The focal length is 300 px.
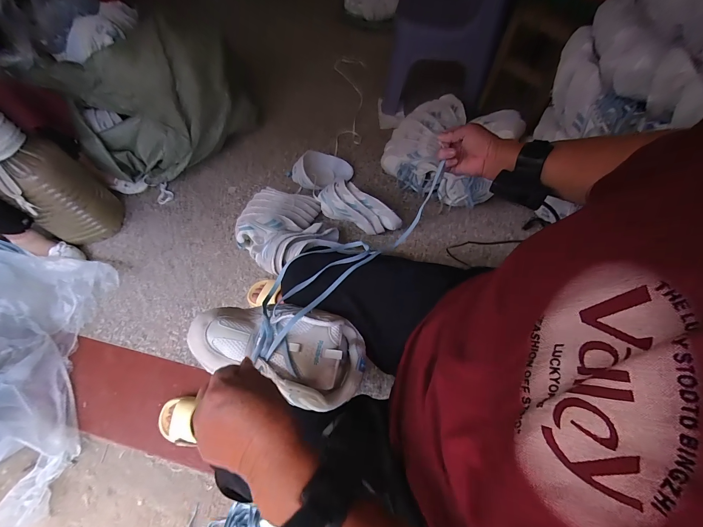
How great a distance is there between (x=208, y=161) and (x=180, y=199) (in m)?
0.189

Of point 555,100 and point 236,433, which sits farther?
point 555,100

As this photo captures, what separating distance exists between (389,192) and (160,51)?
93.7 cm

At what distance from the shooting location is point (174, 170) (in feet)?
3.605

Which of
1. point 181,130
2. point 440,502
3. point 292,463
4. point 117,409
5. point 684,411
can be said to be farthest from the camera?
point 181,130

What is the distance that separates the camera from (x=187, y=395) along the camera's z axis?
2.591ft

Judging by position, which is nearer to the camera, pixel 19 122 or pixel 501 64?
pixel 19 122

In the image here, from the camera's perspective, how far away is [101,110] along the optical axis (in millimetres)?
1014

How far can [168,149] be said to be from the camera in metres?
1.055

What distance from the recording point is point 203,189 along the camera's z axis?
1.130 m

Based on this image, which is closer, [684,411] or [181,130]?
[684,411]

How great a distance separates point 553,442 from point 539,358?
58 mm

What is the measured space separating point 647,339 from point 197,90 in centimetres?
126.5

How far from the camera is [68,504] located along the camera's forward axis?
71.3cm

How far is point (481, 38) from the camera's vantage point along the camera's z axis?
112.7 centimetres

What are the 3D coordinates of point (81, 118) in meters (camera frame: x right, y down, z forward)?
(-0.883, -0.473, 0.969)

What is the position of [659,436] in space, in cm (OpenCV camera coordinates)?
(14.6, 8.2, 14.1)

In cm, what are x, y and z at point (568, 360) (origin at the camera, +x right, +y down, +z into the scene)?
(14.4, 6.4, 19.6)

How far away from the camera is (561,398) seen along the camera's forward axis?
0.580 ft

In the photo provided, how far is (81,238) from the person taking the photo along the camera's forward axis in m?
0.990

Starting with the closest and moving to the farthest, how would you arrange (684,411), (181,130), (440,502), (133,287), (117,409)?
1. (684,411)
2. (440,502)
3. (117,409)
4. (133,287)
5. (181,130)

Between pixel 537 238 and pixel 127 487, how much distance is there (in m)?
1.016

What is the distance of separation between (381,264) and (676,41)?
69.0cm
